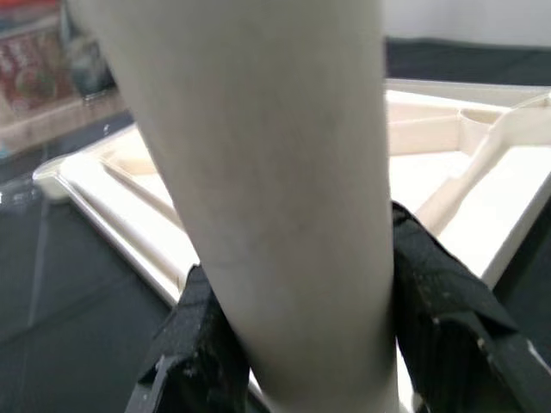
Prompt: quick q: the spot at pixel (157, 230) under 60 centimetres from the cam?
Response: Yes

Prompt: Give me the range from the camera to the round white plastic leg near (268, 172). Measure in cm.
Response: 5.0 centimetres

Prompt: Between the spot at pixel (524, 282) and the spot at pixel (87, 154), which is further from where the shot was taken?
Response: The spot at pixel (87, 154)

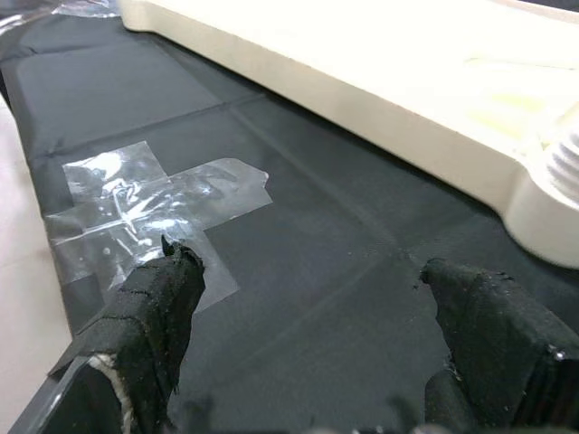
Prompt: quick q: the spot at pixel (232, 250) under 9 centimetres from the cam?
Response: No

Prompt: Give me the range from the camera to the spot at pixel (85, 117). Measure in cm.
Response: 28.2 centimetres

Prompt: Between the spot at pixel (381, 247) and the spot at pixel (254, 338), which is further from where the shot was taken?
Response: The spot at pixel (381, 247)

